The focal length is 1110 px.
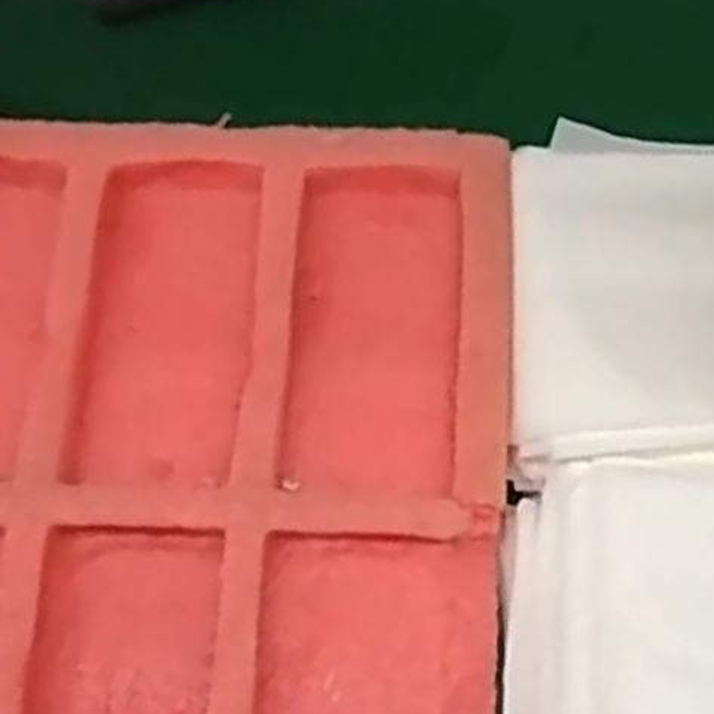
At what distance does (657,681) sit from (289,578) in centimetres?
14.2

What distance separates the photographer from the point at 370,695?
1.328 ft

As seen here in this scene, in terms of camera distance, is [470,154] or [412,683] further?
[470,154]

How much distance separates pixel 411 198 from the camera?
47.8cm

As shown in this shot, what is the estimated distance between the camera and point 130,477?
0.439 m

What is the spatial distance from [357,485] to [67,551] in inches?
4.37

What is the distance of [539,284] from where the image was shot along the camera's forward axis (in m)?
0.437

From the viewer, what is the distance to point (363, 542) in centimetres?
42.3

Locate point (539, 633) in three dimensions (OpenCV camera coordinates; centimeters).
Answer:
(6.7, 10.1, 39.6)

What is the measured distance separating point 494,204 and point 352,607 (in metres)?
0.170

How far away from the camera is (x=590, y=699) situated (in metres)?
0.378

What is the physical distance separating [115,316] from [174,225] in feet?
0.148

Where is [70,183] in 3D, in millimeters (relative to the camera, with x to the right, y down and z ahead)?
(-118, -71, 479)

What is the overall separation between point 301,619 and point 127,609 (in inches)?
2.58

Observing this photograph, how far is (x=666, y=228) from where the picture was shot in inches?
16.97

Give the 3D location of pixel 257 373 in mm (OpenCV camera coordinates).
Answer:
(-38, 7, 435)

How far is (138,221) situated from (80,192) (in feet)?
0.086

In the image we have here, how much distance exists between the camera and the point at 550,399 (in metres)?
0.424

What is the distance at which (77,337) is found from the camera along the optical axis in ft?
1.517

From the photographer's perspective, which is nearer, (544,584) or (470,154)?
(544,584)
